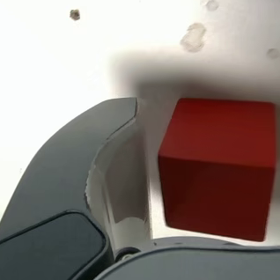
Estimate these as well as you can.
How much distance separates the camera from the red cube located at 218,164?
Answer:
~11.1 centimetres
Could you tell me the width of the red cube located at 218,164?
Answer:
~3.8 centimetres
What is the real-world size of the red cube located at 218,164 at its longest?
Answer:
~5.3 centimetres
